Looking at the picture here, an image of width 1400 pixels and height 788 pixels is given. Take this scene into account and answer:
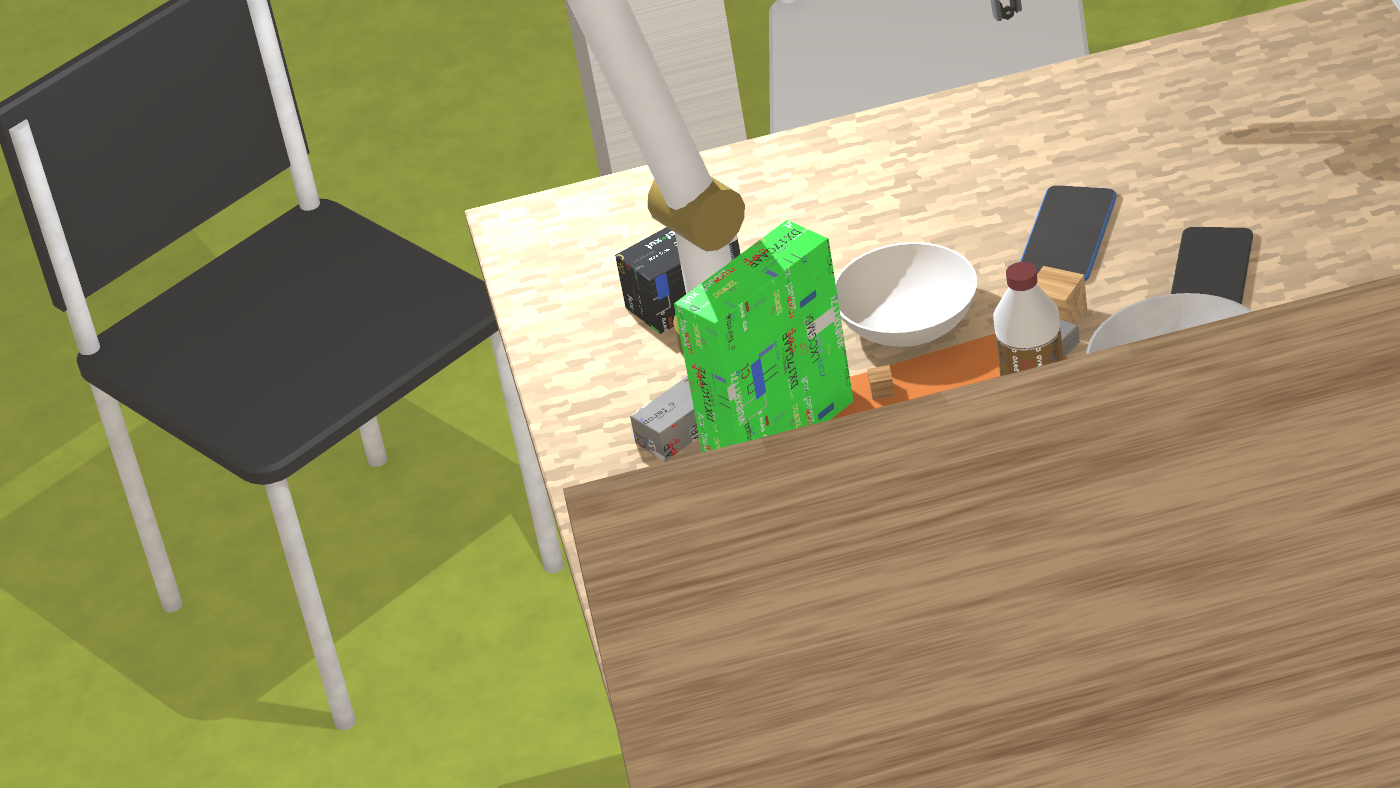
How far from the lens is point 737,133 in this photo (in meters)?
5.32

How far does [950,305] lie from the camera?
3.74 m

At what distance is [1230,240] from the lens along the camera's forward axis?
375.5 centimetres

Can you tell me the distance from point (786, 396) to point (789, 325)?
0.08 metres

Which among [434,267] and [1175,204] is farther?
[434,267]

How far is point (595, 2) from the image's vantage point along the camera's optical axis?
11.199 feet

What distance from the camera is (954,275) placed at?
12.288 feet

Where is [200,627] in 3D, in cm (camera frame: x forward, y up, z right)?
(491.1, -32.2, -68.8)

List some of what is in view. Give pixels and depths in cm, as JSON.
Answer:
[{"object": "bowl", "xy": [905, 293], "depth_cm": 376.8}]

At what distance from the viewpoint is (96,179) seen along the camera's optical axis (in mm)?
4567

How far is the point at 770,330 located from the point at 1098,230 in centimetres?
47.5

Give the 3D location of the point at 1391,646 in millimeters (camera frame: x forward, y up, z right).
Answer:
(3206, -227, 621)

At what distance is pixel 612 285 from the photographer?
152.16 inches

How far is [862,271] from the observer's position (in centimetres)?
376.2

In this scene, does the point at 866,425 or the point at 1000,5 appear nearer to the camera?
the point at 866,425

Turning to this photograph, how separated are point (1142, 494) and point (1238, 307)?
2.070ft

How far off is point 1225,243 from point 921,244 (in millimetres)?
319

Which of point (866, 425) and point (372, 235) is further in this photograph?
point (372, 235)
